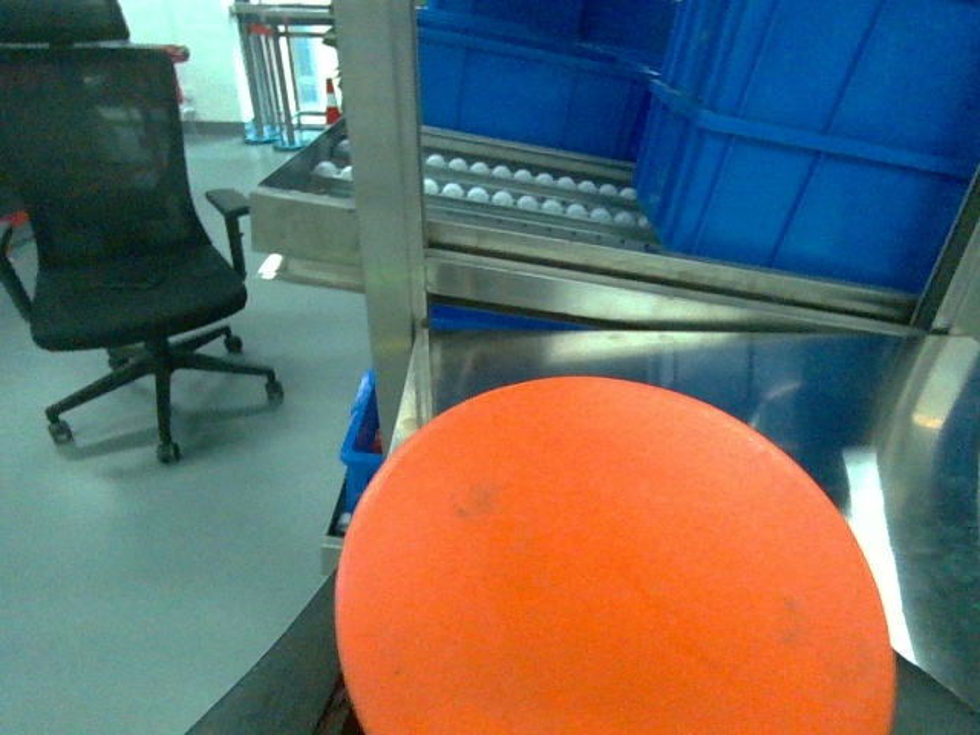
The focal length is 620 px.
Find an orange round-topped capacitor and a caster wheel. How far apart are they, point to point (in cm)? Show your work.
Orange round-topped capacitor: pixel (587, 555), depth ≈ 6.4 cm
Caster wheel: pixel (58, 429), depth ≈ 172.2 cm
Offset in the image plane ≈ 125.7 cm
Depth offset = 172.2 − 6.4 = 165.8 cm
Total distance = √(offset in the image plane² + depth offset²) = √(125.7² + 165.8²) = 208.1 cm
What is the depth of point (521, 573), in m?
0.063
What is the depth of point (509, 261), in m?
0.693
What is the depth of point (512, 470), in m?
0.071
